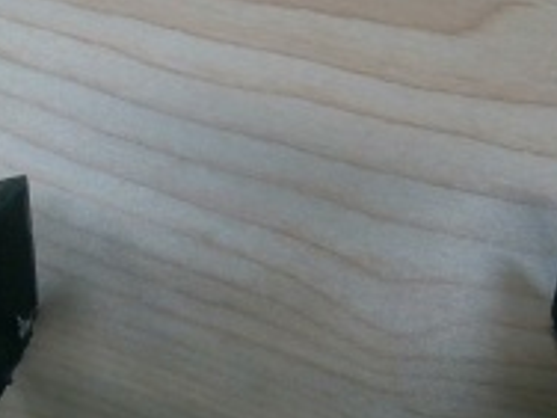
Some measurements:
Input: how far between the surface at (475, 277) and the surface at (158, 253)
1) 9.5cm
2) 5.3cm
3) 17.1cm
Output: 2
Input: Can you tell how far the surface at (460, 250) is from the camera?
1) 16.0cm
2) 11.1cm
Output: 2
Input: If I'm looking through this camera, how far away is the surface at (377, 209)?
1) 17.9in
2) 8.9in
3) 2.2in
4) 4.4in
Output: 4
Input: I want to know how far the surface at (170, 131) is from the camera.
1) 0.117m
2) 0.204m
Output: 1
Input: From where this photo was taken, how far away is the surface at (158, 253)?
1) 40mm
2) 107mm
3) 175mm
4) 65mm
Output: 2
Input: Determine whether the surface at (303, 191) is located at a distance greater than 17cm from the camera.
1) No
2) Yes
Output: 1
